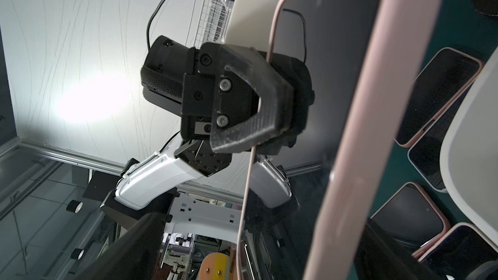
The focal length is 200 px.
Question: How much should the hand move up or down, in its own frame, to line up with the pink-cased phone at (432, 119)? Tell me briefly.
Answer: Move the gripper 5.6 centimetres down.

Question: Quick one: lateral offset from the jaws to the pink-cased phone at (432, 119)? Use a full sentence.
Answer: The lateral shift required before the jaws line up with the pink-cased phone at (432, 119) is 27.0 centimetres right.

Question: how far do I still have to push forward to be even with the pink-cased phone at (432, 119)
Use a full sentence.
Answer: The approach-axis offset between the TCP and the pink-cased phone at (432, 119) is 20.6 centimetres.

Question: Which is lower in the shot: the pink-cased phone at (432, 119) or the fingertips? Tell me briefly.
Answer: In the shot, the fingertips appear lower than the pink-cased phone at (432, 119).

